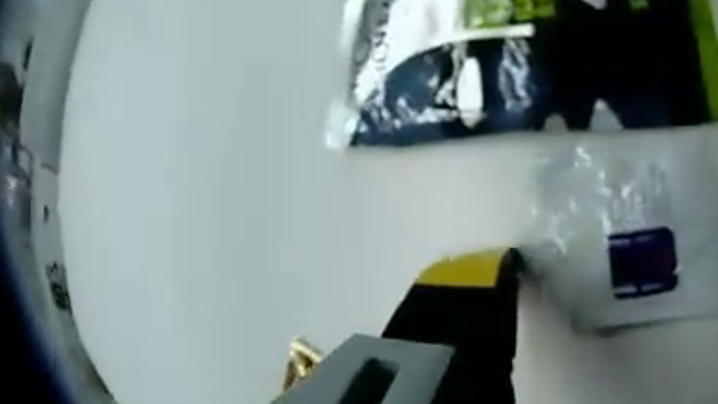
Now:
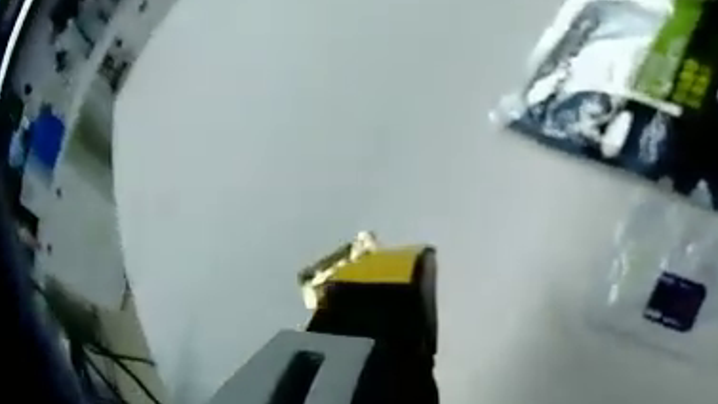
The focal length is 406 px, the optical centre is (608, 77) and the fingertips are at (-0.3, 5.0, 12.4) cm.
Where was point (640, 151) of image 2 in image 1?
[507, 100]
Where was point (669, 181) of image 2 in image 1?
[559, 121]
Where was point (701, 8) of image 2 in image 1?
out of view
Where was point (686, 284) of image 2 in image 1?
[644, 236]
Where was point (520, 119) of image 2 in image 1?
[359, 128]
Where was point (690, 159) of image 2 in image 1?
[570, 81]
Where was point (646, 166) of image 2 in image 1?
[522, 115]
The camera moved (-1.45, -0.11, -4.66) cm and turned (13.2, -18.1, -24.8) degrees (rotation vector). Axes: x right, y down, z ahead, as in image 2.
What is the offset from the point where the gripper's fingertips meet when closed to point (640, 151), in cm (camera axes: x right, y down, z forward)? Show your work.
Match in image 1: (507, 100)
Lens distortion: too large to triangulate
Depth ≈ 18.7 cm
Right of the camera = (x - centre x) × depth / focal length = (640 - 608) × 18.7 / 406 = 1.5 cm
Down from the camera = (y - centre y) × depth / focal length = (151 - 77) × 18.7 / 406 = 3.4 cm
Offset = (right, down, depth) - fingertips = (1.5, 3.4, 18.7) - (-0.3, 5.0, 12.4) = (1.8, -1.6, 6.3) cm
Would closing now pinch that exact spot? no
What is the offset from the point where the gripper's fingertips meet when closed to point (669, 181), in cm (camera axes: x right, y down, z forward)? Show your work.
Match in image 1: (559, 121)
Lens distortion: too large to triangulate
Depth ≈ 17.7 cm
Right of the camera ≈ 2.7 cm
Down from the camera ≈ 4.7 cm
Offset = (right, down, depth) - fingertips = (2.7, 4.7, 17.7) - (-0.3, 5.0, 12.4) = (3.0, -0.3, 5.3) cm
Would closing now pinch that exact spot? no
